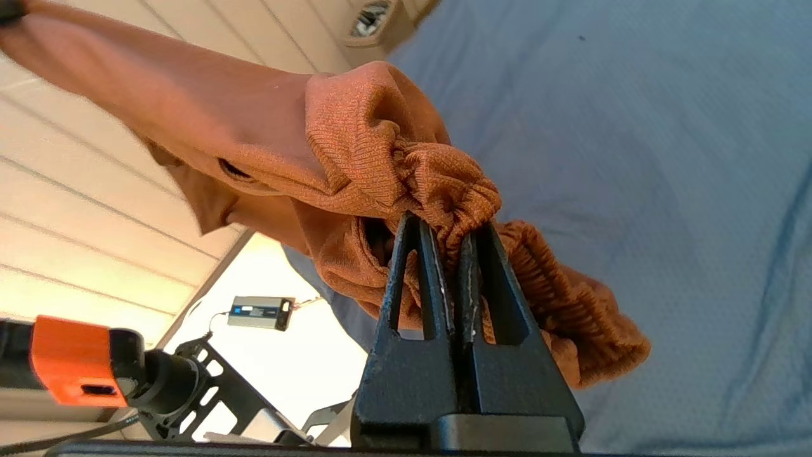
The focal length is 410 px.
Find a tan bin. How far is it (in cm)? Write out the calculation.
Pixel: (370, 48)
Opposite edges: (344, 39), (411, 20)
Apparent size = √((411 - 344)² + (39 - 20)²) = 70 px
Actual size ≈ 26.9 cm
Distance from the camera = focal length · actual size / apparent size = 410 · 26.9 / 70 = 157.6 cm
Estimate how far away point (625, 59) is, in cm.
56.5
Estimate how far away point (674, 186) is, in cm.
46.1
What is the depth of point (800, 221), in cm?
39.4
